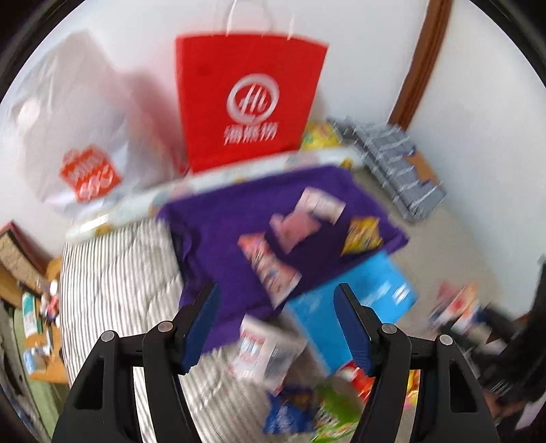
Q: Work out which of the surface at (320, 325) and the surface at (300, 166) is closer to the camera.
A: the surface at (320, 325)
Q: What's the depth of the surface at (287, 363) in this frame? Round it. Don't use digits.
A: seven inches
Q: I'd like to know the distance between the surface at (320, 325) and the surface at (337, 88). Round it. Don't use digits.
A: twenty-two inches
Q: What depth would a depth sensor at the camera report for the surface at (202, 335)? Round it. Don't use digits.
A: three inches
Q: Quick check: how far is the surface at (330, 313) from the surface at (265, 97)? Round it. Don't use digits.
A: thirteen inches
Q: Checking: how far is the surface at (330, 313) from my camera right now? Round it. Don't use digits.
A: eight inches
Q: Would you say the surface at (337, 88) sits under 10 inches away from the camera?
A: no
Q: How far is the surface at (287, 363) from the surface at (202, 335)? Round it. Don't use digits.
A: six inches
